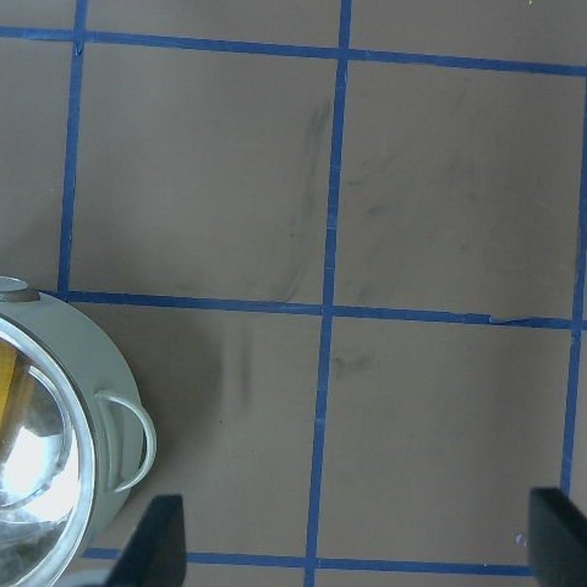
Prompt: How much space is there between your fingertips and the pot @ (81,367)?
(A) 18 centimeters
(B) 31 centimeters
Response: (B)

